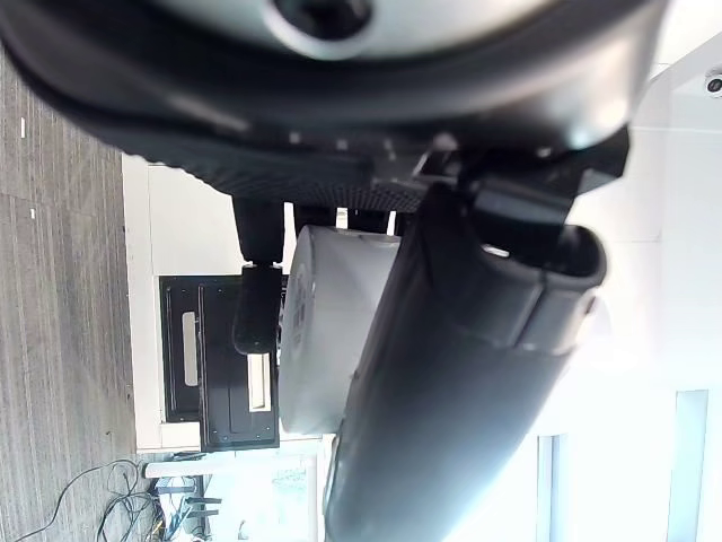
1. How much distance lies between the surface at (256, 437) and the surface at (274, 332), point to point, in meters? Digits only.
1.060
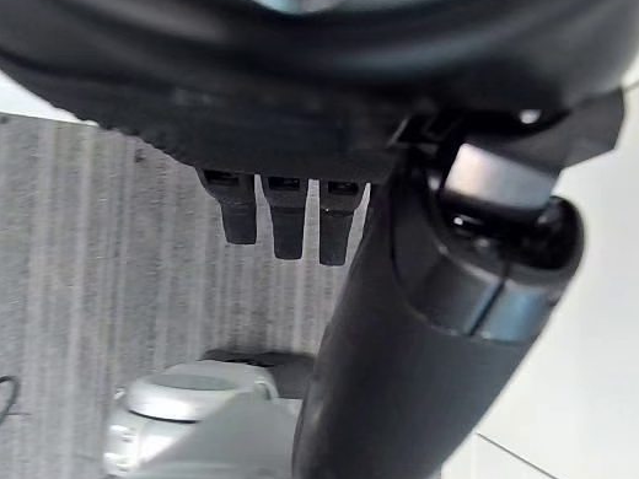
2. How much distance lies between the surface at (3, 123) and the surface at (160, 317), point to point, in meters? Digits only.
0.355
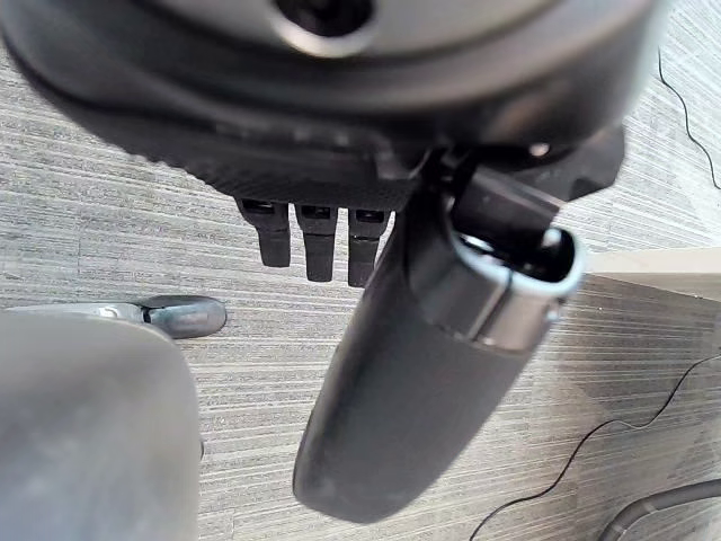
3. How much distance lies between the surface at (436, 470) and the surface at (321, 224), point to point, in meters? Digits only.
0.080
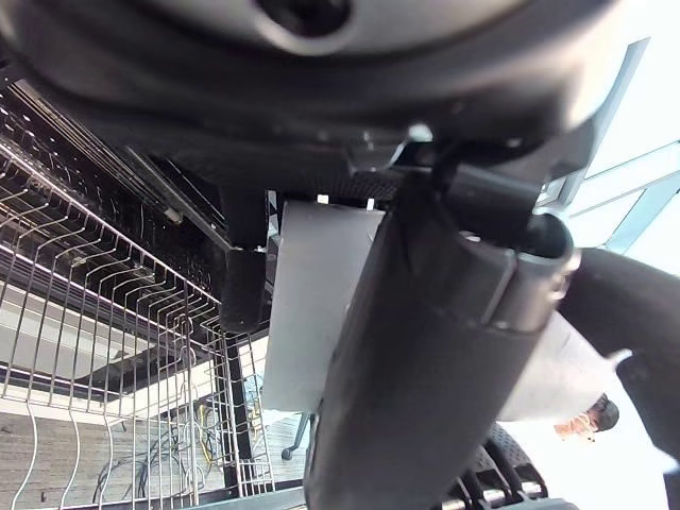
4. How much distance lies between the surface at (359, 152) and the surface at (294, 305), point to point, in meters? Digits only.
0.058
